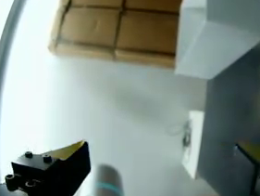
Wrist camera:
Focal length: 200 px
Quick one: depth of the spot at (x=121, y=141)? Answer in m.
1.592 m.
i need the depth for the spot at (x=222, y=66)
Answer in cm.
53.1 cm.
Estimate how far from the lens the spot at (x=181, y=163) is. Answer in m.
1.534 m.
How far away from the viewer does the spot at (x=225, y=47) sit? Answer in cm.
41.4 cm.
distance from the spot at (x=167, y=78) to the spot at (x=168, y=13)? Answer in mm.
527 mm.
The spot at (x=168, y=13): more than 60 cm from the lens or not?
Yes.
